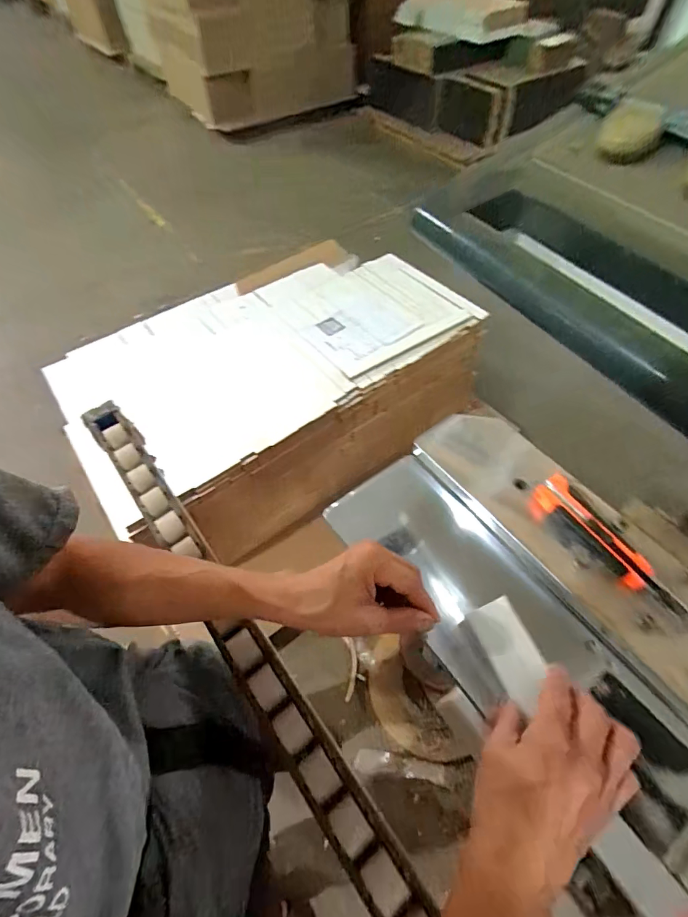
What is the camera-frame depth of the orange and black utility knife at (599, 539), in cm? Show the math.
Edges: (537, 485), (641, 591)
Physical size parallel to the image plane: about 15.0 cm
Size in the image = sqrt((641 - 537)^2 + (591 - 485)^2) = 148 px
Focal length: about 430 px
Distance from the camera = focal length * physical size / size in the image = 430 * 15.0 / 148 = 43.6 cm
